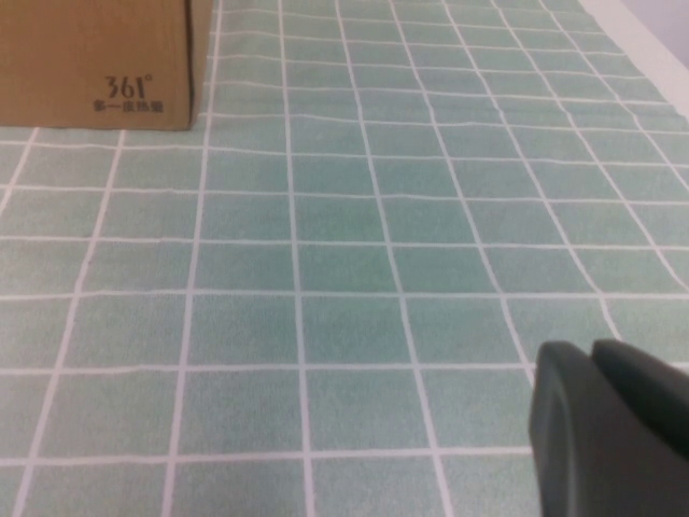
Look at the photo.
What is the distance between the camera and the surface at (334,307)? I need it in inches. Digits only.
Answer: 11.8
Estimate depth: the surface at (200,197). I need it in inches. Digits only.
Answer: 13.7
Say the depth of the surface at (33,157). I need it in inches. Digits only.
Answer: 14.0
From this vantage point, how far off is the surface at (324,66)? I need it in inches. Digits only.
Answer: 18.3
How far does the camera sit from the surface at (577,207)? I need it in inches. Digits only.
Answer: 14.7
